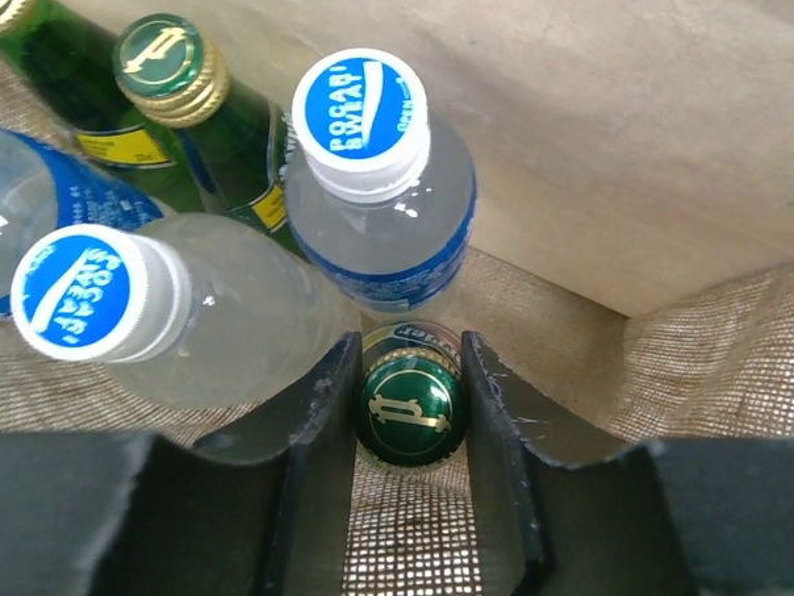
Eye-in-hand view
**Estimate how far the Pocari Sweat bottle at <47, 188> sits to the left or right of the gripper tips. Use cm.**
Left: 11.3 cm.

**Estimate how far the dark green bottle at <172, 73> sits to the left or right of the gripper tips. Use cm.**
Left: 6.4 cm.

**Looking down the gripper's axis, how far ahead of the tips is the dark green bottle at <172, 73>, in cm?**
5.0 cm.

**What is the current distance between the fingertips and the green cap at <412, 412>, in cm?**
3.2 cm.

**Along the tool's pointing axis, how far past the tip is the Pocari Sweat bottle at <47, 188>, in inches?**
1.7 in.

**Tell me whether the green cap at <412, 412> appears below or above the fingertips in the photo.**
Below.

